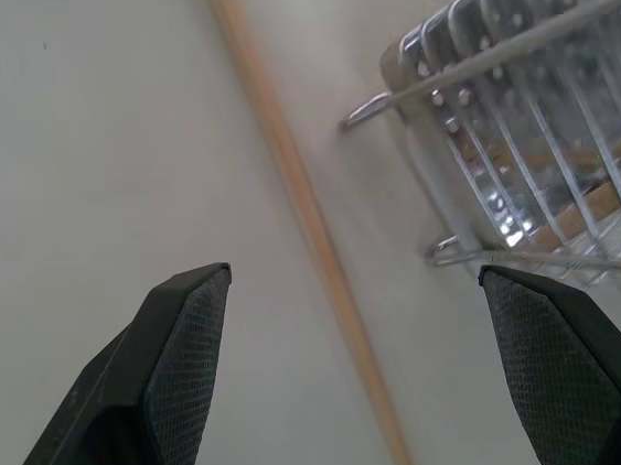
Operator: For pixel (x=229, y=105) and pixel (x=464, y=137), whose distance to the camera is larger?
Robot: pixel (x=229, y=105)
Operator: For pixel (x=385, y=300) and pixel (x=189, y=277), whose distance to the camera is larger?
Robot: pixel (x=385, y=300)
Operator: For the stick near (x=293, y=177) and pixel (x=527, y=287), whose distance to the camera is larger?
Robot: the stick near (x=293, y=177)
Operator: Quick one: depth of pixel (x=389, y=392)?
Robot: 0.165 m
Operator: What is the depth value of pixel (x=360, y=121)?
Robot: 0.148 m
Operator: In three-dimensional space, how far apart are the stick near (x=293, y=177) and pixel (x=464, y=137)?
Robot: 0.056 m
